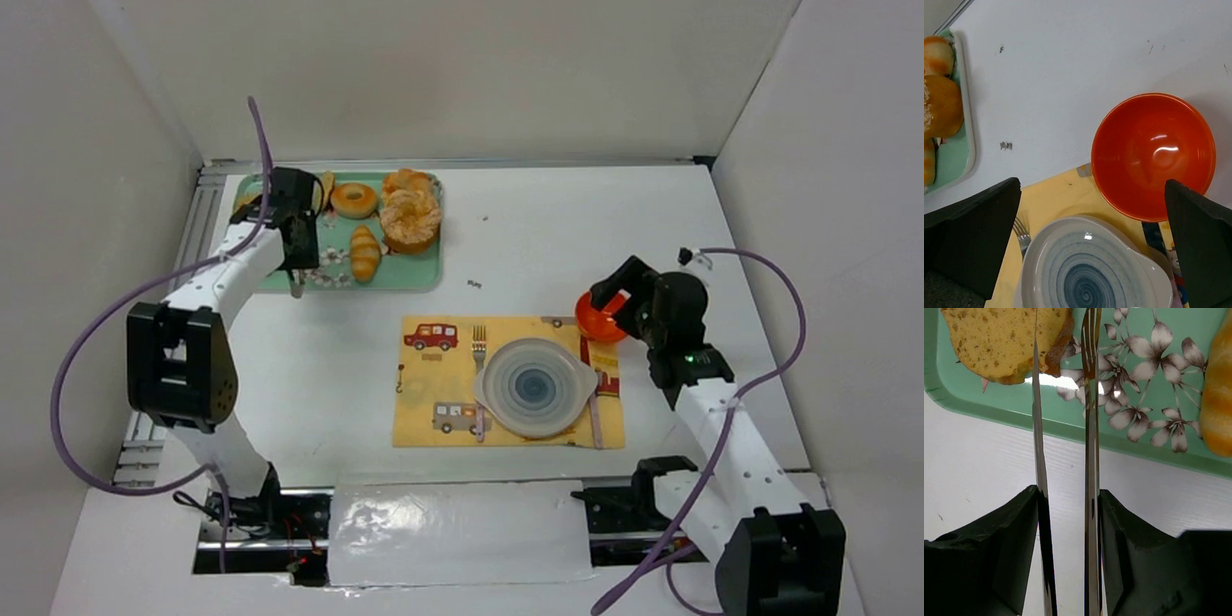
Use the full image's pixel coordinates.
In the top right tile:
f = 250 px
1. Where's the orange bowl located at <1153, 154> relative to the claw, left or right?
Right
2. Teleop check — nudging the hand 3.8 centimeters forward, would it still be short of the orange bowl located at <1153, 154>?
Yes
